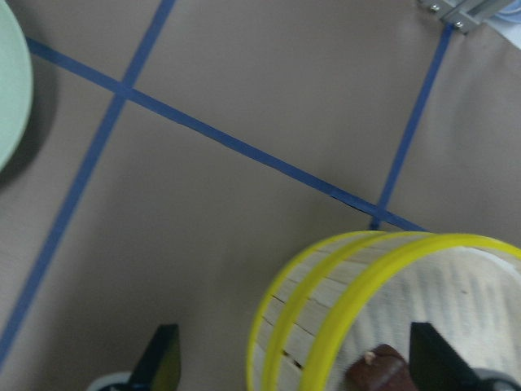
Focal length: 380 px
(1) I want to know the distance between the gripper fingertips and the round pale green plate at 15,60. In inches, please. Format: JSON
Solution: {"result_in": 10.5}
